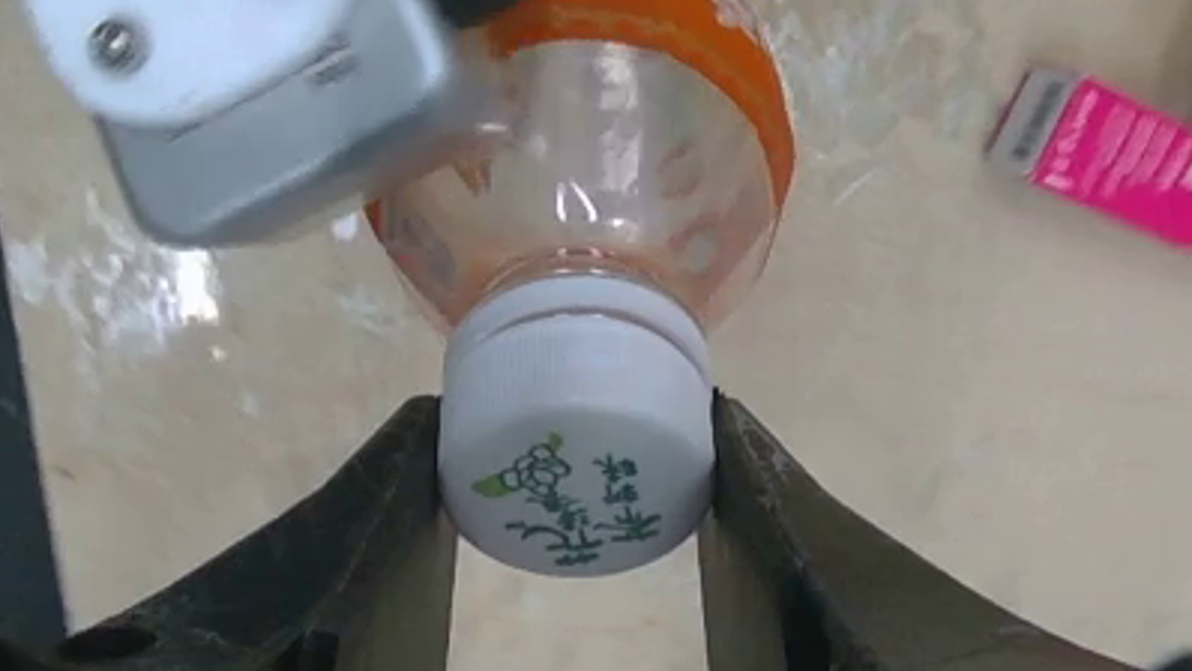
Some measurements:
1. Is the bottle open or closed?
The bottle is closed, with its cap on.
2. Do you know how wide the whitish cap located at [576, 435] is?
I'd put it at 0.03 meters.
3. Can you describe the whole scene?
Two dark gripper fingers reach in from the bottom and close on either side of a bottle's white cap, which has green and dark printing on it. The bottle is clear with an orange band, and a rounded white and grey object sits at the upper left. A bright pink and grey item lies on the beige, scuffed surface at the right.
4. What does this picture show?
A dark two-fingered gripper is holding a clear plastic bottle by its white cap, above a pale, scuffed surface.
